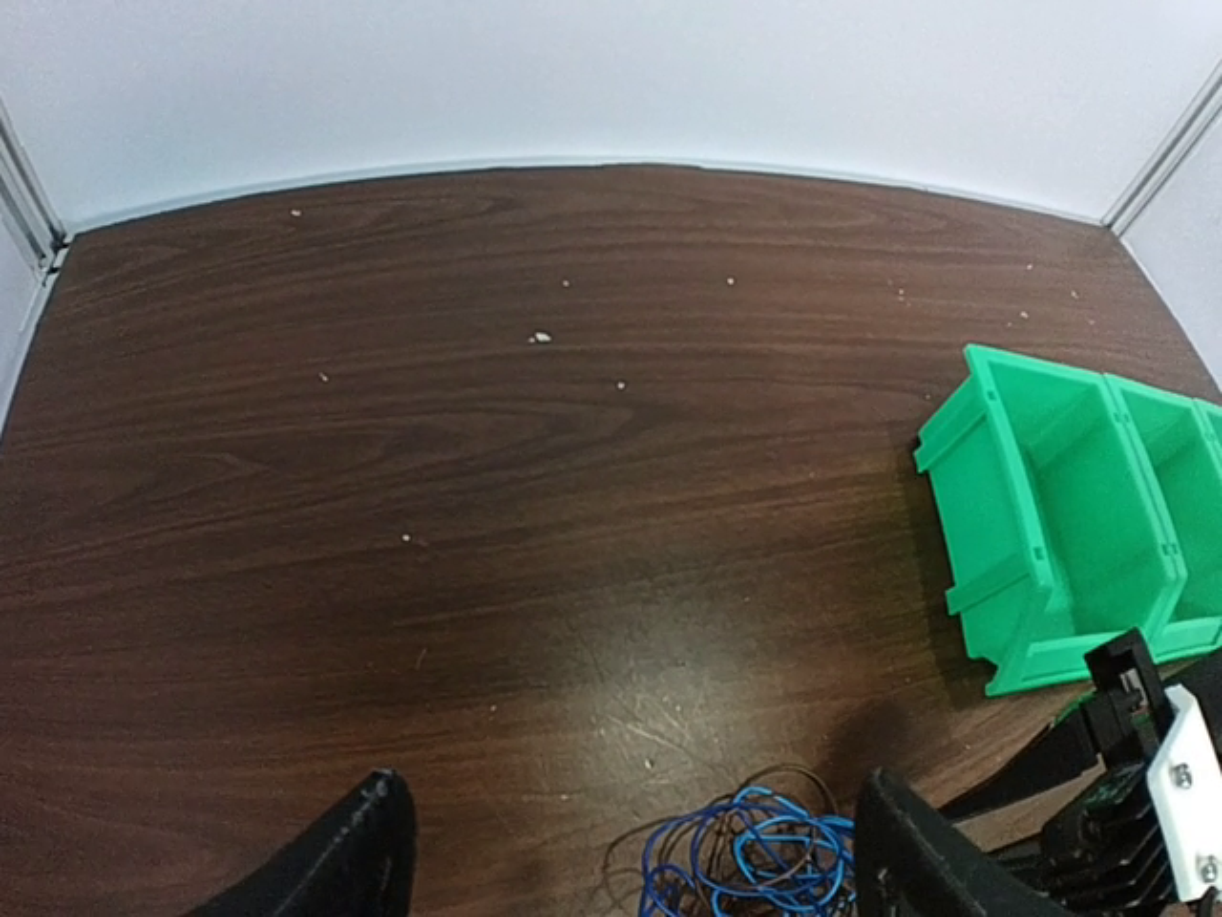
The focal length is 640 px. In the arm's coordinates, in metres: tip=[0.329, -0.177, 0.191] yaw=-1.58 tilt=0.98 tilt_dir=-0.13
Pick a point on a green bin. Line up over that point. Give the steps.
Green bin: pixel (1062, 553)
Spot straight below the gripper: (557, 817)
Gap right in the picture ≈ 0.317 m
Gap up in the picture ≈ 0.137 m
Picture right, in the arm's axes = (cos(yaw), sin(yaw)) = (cos(-1.58), sin(-1.58)) = (-0.009, -1.000)
Picture up, in the arm's axes = (-sin(yaw), cos(yaw)) = (1.000, -0.009)
Move = gap right × picture right + gap up × picture up = 0.317 × (-0.009, -1.000) + 0.137 × (1.000, -0.009) = (0.134, -0.318) m
New position = tip + move = (0.329, -0.177) + (0.134, -0.318) = (0.463, -0.495) m
Distance to move = √(0.134² + (-0.318)²) = 0.345 m
Already lined up (within 0.02 m)? 0.345 ≥ 0.02, so no
